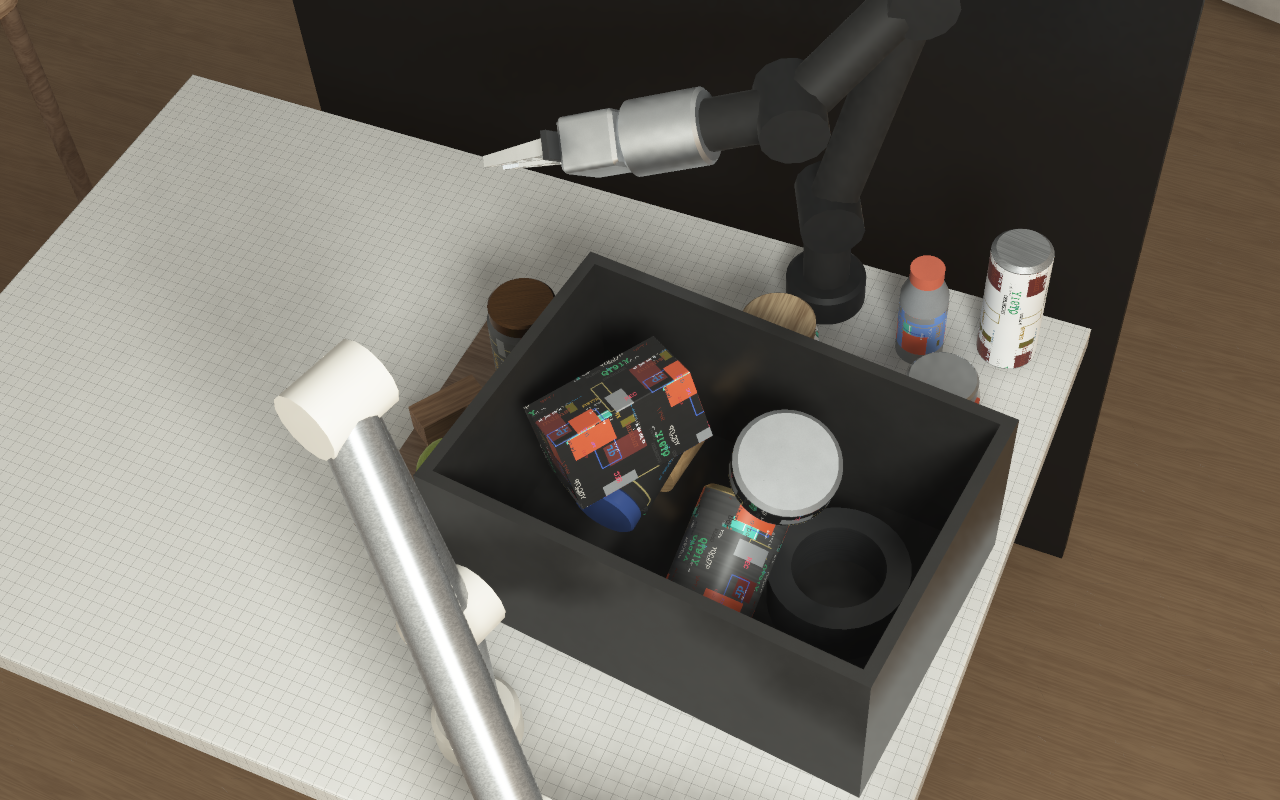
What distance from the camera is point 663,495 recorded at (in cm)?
148.8

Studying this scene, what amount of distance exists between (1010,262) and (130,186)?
893mm

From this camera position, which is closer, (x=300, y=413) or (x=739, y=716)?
(x=300, y=413)

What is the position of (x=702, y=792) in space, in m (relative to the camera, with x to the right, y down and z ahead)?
(0.048, 0.299, 1.320)

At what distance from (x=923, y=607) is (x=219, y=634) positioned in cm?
58.3

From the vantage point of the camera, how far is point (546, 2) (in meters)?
1.86

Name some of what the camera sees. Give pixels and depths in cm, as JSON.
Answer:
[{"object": "block", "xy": [442, 409], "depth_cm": 152.6}]

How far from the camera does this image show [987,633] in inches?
84.81

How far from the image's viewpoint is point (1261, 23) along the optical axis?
2.83 m

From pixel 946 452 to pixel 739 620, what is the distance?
0.26m

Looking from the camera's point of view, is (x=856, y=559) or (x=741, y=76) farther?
(x=741, y=76)

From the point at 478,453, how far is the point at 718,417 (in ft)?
0.78

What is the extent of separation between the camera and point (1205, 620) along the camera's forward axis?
214.9cm

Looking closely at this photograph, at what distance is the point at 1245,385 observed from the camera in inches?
93.42

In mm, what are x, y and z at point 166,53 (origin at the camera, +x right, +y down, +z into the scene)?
(-801, -587, 2930)

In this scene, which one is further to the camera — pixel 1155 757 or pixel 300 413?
pixel 1155 757

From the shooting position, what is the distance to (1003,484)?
4.465 feet

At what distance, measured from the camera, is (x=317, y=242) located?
170.3cm
